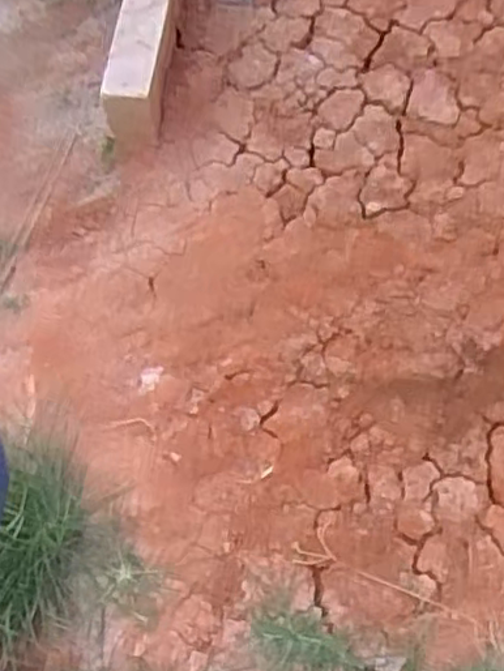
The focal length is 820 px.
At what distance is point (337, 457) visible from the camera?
146.4cm

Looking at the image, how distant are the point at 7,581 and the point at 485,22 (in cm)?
154.7

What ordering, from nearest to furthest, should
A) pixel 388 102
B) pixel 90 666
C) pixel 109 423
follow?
pixel 90 666 → pixel 109 423 → pixel 388 102

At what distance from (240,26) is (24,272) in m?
0.71

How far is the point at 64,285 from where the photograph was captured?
1.65m

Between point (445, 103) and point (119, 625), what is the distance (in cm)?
127.5

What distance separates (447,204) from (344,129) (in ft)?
0.89

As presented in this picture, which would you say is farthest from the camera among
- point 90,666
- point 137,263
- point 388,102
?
point 388,102

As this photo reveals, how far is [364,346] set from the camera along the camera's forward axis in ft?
5.18

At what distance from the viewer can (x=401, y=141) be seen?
5.909ft

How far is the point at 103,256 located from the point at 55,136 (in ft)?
1.07

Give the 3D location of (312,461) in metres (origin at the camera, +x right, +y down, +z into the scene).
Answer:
(0.108, 0.232, 1.466)

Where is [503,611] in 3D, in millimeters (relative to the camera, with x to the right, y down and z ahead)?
(430, 477, 1383)

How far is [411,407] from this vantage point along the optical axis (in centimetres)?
150.7

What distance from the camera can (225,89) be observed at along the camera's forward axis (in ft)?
5.97

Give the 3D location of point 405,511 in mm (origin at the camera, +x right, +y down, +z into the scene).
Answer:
(270, 315, 1436)

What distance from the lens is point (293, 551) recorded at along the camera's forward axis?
1.40 m

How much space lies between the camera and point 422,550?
141.1cm

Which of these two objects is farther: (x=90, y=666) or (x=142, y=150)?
(x=142, y=150)

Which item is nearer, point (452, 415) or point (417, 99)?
point (452, 415)

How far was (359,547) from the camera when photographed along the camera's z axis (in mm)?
1397

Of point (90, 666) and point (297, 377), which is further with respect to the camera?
point (297, 377)

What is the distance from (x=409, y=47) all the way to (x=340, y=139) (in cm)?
28.2
